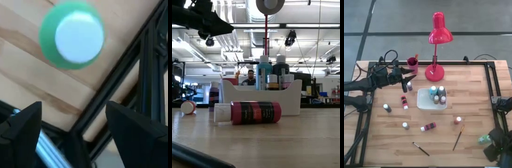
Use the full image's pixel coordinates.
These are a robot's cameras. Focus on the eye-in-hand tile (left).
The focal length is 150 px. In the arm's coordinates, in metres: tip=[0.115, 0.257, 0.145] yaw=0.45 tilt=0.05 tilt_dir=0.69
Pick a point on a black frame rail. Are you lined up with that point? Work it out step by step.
Black frame rail: at (148, 60)
Spot straight below the gripper: (65, 62)
Error right in the picture: about 0.100 m
Error up in the picture: about 0.016 m
Picture right, in the arm's axes = (cos(yaw), sin(yaw)) = (cos(0.45), sin(0.45)) = (0.900, 0.435)
Picture up, in the arm's axes = (-sin(yaw), cos(yaw)) = (-0.435, 0.900)
Move = error right * picture right + error up * picture up = 0.100 * (0.900, 0.435) + 0.016 * (-0.435, 0.900) = (0.083, 0.058) m
Target = tip + move = (0.115, 0.257) + (0.083, 0.058) = (0.198, 0.315) m
Distance to move = sqrt(0.083^2 + 0.058^2) = 0.101 m
Lined up (within 0.02 m)? 0.101 >= 0.02, so no
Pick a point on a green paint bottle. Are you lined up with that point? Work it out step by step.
Green paint bottle: at (72, 36)
Spot straight below the gripper: (65, 62)
Error right in the picture: about -0.005 m (measured in the arm's xy plane; from this camera angle, the point appears right of the landing spot)
Error up in the picture: about 0.050 m
Picture right, in the arm's axes = (cos(yaw), sin(yaw)) = (cos(0.45), sin(0.45)) = (0.900, 0.435)
Picture up, in the arm's axes = (-sin(yaw), cos(yaw)) = (-0.435, 0.900)
Move = error right * picture right + error up * picture up = -0.005 * (0.900, 0.435) + 0.050 * (-0.435, 0.900) = (-0.026, 0.043) m
Target = tip + move = (0.115, 0.257) + (-0.026, 0.043) = (0.089, 0.300) m
Distance to move = sqrt((-0.026)^2 + 0.043^2) = 0.050 m
Lined up (within 0.02 m)? 0.050 >= 0.02, so no
